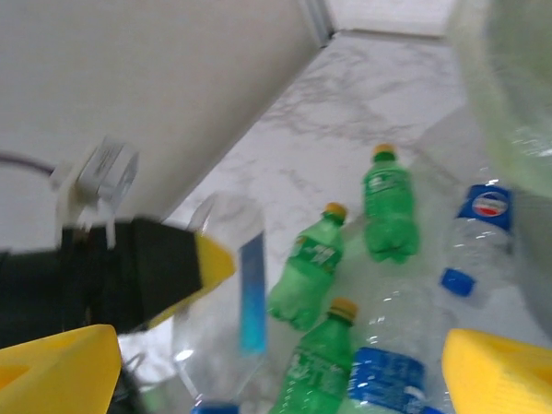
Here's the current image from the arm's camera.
1. Which one is closer to the lens, the spot at pixel [3, 34] or the spot at pixel [244, 288], in this image? Reply in plain English.
Looks like the spot at pixel [244, 288].
2. Is the spot at pixel [282, 167] in front of the spot at pixel [26, 261], as seen from the camera? Answer yes or no.
no
3. how far away is the spot at pixel [91, 289] from the camera in this shot
Reply in plain English.
About 19.0 centimetres from the camera.
4. The spot at pixel [149, 334] nearer to the lens than the spot at pixel [455, 286]? Answer yes or no.
no
5. What is the Euclidean distance between the spot at pixel [3, 34] and the spot at pixel [282, 167]? Reply in plain English.
I'd say 42.1 centimetres.
6. Tell me the distance between the spot at pixel [244, 288] and the spot at pixel [149, 334]. Reply in plain English.
I'd say 34.2 centimetres.
